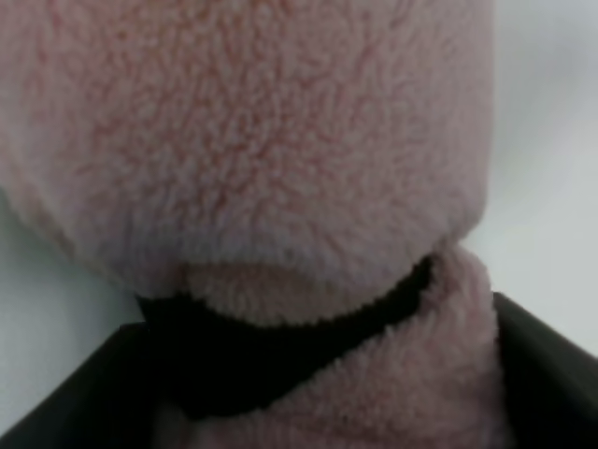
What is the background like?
It is a plain, pale white or grey surface.
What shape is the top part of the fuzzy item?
It is a bulky, rounded shape with a soft, curved lower edge.
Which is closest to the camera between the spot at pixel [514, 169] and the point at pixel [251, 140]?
point at pixel [251, 140]
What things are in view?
A fuzzy pink item, a black band, dark gripper fingers
